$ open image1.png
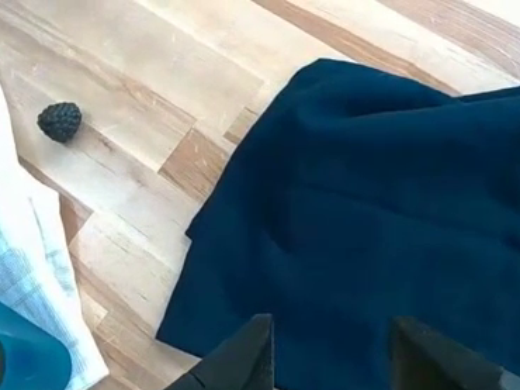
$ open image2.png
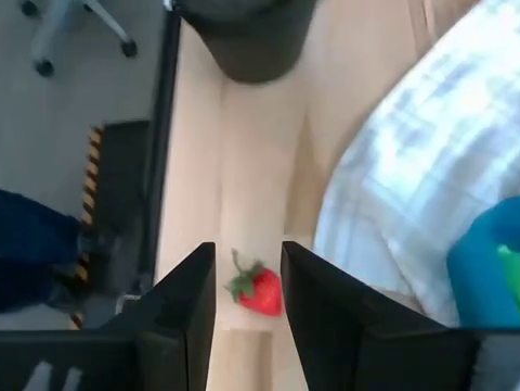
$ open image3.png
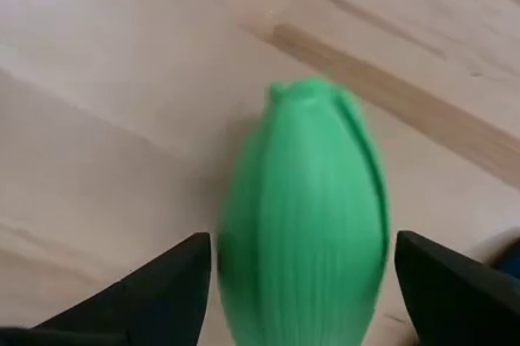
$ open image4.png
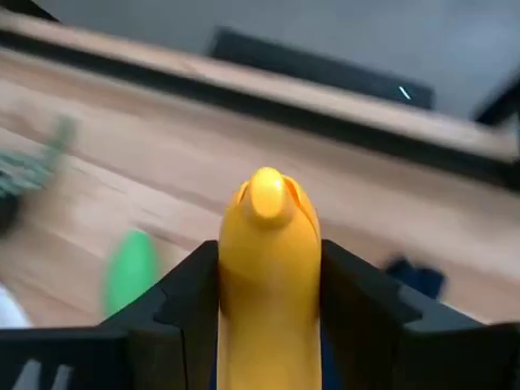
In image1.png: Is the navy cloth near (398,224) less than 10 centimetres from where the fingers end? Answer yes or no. no
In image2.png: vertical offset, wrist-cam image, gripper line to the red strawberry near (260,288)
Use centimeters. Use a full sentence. In tool coordinates, the vertical delta from the gripper's pointing axis to the red strawberry near (260,288) is 9 centimetres down.
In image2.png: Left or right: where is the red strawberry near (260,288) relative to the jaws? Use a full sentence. Horizontally, the red strawberry near (260,288) is offset from the gripper to the right.
